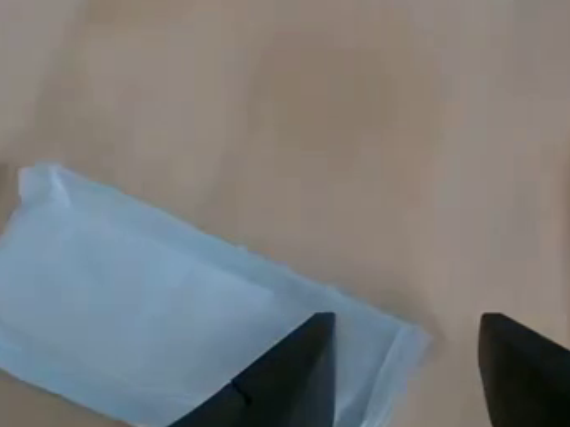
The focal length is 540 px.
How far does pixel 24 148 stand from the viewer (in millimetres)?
119

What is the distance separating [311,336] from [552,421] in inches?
1.60

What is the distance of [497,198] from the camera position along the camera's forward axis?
121 millimetres

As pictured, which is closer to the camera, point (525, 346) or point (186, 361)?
point (525, 346)

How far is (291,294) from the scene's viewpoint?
0.112 metres

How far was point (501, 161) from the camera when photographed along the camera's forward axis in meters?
0.123

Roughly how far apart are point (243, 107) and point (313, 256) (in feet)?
0.122

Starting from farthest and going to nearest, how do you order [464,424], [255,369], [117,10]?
[117,10]
[464,424]
[255,369]

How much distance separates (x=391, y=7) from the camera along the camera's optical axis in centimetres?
13.3

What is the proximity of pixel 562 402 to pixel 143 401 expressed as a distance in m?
0.076

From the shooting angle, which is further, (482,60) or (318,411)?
(482,60)

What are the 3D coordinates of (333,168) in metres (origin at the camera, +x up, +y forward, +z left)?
(0.010, 0.121, -0.011)

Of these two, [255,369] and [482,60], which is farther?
[482,60]

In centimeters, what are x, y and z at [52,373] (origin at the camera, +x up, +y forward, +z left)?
(-3.0, 10.7, 4.3)

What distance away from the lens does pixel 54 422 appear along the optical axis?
0.343 ft

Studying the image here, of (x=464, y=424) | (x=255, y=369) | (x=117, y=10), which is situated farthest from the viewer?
(x=117, y=10)

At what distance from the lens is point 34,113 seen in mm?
121

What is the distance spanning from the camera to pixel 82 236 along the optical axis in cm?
11.4

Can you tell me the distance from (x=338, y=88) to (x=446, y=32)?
3.3 centimetres

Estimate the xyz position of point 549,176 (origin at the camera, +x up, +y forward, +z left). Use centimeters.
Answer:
(0.9, 12.3, -6.4)

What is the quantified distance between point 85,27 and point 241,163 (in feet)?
0.150

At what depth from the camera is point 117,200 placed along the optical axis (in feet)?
0.382
